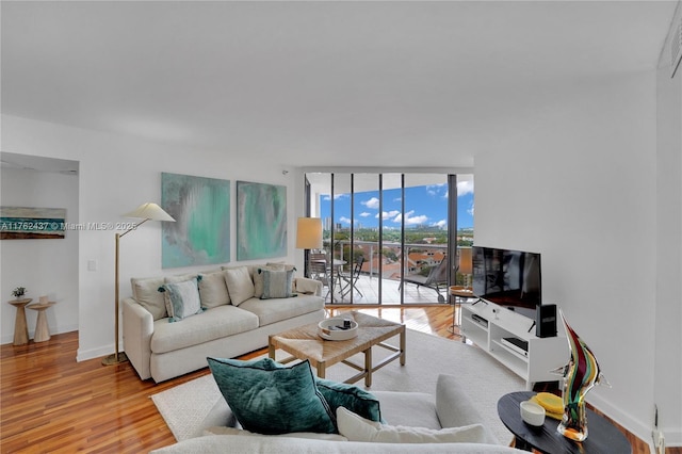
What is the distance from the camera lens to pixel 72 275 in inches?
158

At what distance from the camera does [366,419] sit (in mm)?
1153

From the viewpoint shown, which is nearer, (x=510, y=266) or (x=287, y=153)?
(x=510, y=266)

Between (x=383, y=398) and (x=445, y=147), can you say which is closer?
(x=383, y=398)

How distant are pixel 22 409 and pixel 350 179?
4734 mm

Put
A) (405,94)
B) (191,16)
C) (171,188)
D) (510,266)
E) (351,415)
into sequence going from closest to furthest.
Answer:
(351,415)
(191,16)
(405,94)
(510,266)
(171,188)

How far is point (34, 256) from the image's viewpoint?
379 cm

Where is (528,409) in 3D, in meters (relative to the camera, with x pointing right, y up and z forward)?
(0.88, -0.86, 1.48)

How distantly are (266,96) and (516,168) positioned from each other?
2.76 meters

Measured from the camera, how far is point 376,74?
2117mm

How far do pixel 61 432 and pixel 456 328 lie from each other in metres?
4.13

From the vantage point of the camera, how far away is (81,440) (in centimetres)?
206

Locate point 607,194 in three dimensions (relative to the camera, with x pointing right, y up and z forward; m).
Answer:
(2.04, 0.25, 2.40)

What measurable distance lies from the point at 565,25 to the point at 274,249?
14.1ft

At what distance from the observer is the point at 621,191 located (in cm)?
230

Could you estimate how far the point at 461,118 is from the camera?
3.00 m

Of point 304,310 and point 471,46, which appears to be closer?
point 471,46

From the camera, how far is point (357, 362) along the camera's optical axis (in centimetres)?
324

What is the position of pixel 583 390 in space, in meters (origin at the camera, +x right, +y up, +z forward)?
(1.06, -0.72, 1.38)

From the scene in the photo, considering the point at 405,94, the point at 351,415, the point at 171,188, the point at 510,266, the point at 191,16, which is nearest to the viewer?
the point at 351,415

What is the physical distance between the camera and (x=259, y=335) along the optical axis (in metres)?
3.53

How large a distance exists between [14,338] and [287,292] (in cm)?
312

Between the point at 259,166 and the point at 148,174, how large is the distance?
1.55 meters
